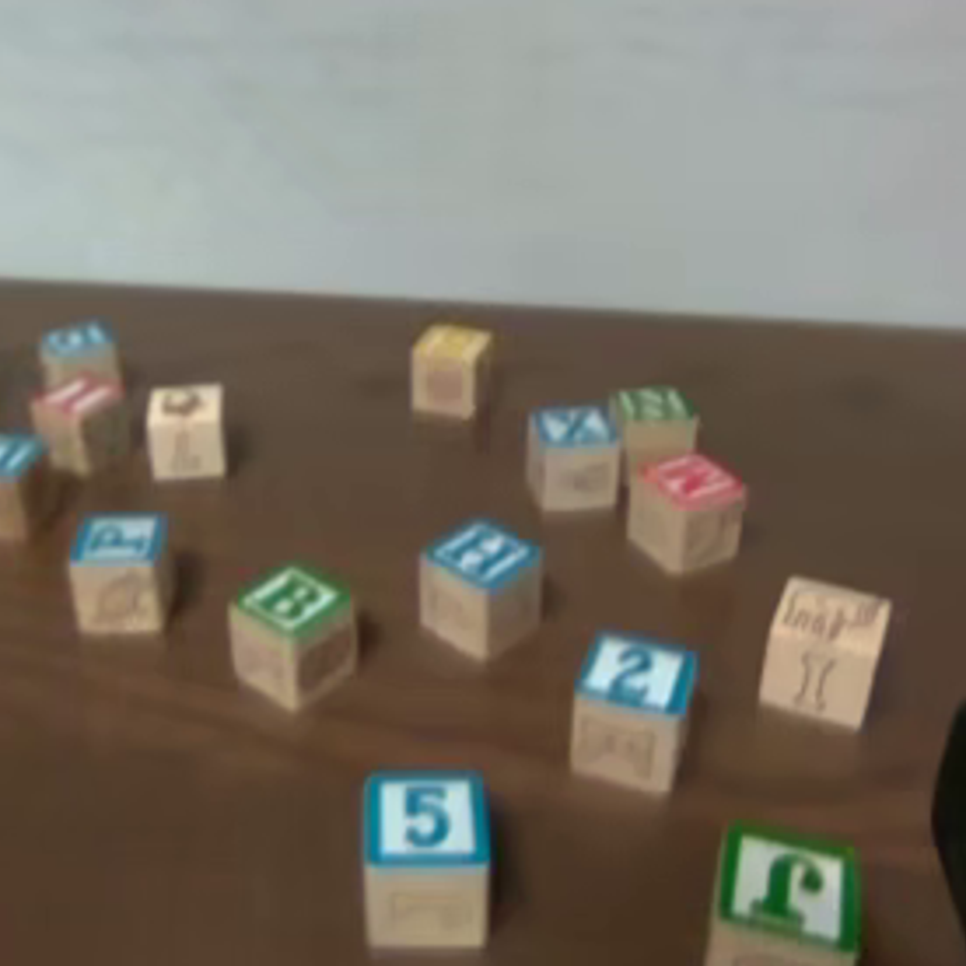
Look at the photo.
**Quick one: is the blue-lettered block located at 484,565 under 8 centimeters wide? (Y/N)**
Y.

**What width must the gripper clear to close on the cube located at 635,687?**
3.0 centimeters.

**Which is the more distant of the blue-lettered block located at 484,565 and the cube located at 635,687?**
The blue-lettered block.

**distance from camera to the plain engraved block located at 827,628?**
33.6 centimeters.

